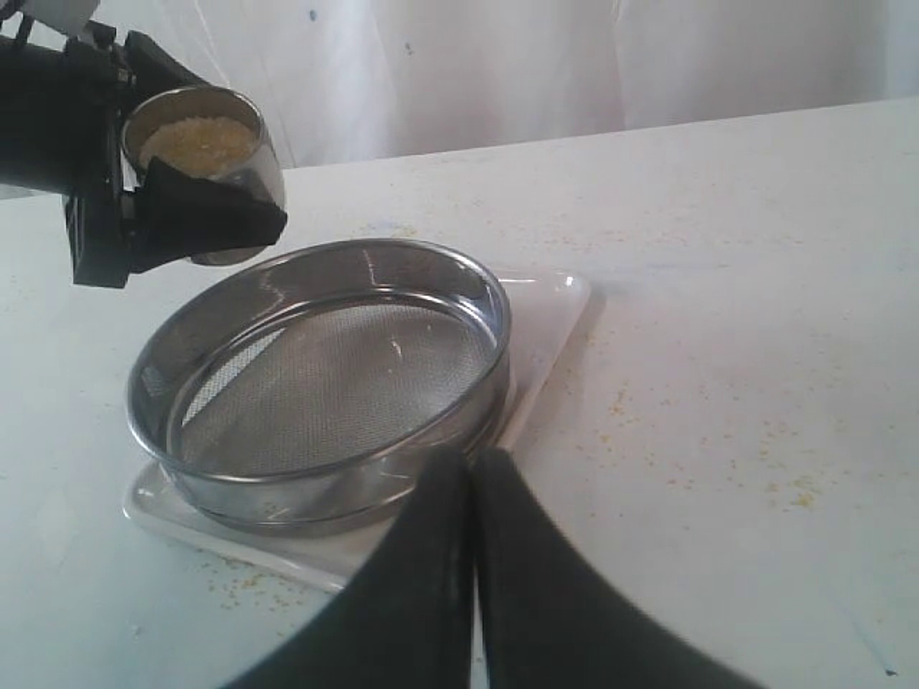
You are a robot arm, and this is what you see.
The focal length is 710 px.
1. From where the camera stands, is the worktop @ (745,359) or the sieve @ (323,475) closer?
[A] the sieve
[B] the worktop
A
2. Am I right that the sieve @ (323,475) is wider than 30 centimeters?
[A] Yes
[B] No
B
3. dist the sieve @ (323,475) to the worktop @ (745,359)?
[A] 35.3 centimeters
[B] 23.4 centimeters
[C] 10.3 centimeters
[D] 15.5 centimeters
B
